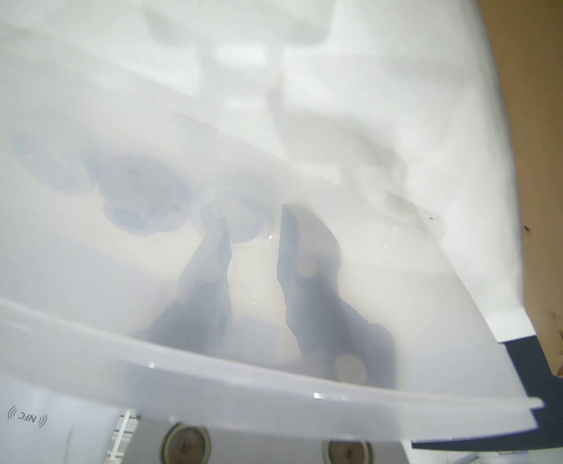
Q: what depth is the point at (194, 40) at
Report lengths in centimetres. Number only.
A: 7.8
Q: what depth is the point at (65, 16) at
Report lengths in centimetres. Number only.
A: 7.3
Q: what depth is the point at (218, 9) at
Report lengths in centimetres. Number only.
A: 7.0
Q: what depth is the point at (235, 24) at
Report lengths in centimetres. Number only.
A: 7.3
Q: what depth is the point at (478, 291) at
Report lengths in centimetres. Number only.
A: 17.8
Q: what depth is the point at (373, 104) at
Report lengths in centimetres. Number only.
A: 8.5
